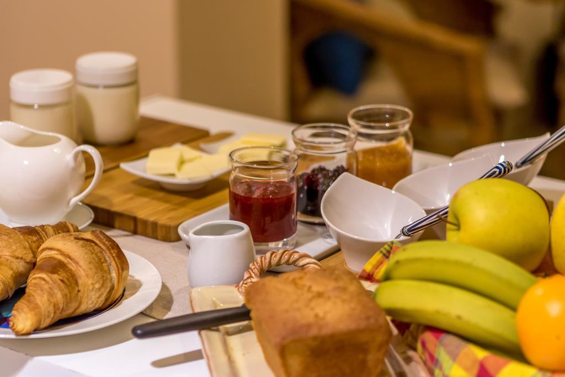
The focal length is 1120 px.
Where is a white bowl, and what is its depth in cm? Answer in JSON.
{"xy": [366, 217], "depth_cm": 104.1}
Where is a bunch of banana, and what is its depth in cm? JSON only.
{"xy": [456, 291], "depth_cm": 81.7}
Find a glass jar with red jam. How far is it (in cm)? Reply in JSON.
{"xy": [264, 195], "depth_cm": 102.9}
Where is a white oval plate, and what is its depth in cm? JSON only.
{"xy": [169, 180], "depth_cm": 114.9}
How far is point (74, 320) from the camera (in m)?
0.891
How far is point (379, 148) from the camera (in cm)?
117.0
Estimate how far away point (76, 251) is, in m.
0.898
